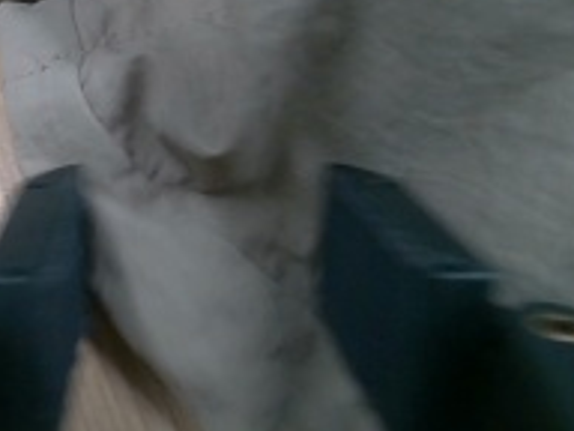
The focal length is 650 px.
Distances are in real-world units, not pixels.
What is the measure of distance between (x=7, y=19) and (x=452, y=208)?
7.6 centimetres

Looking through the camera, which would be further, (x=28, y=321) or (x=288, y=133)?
(x=288, y=133)

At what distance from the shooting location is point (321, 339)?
9.5 centimetres

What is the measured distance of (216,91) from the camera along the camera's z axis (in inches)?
3.92

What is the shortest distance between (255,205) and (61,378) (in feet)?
0.131

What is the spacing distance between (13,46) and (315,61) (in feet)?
0.159

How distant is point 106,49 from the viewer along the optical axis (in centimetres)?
10.2

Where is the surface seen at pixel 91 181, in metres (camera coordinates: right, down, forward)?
(-0.029, -0.005, 0.092)

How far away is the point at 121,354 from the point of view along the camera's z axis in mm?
87

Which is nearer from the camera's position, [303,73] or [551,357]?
[551,357]

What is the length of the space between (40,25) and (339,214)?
0.060 m

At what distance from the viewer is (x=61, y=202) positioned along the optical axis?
0.263 ft

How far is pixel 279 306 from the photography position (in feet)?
0.313

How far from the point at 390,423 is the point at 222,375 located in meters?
0.022

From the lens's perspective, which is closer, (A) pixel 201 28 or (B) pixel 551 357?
(B) pixel 551 357

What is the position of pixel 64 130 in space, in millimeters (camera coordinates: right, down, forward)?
(-33, -13, 93)

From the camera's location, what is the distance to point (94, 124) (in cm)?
9.4

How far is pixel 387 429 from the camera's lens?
0.262 ft

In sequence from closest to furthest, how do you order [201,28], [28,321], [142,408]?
1. [28,321]
2. [142,408]
3. [201,28]

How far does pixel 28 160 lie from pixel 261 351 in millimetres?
44

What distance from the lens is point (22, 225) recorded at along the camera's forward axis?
7.4cm

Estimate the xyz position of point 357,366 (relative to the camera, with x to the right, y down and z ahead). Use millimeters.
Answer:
(8, 19, 85)

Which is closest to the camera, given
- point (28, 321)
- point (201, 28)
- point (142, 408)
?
point (28, 321)
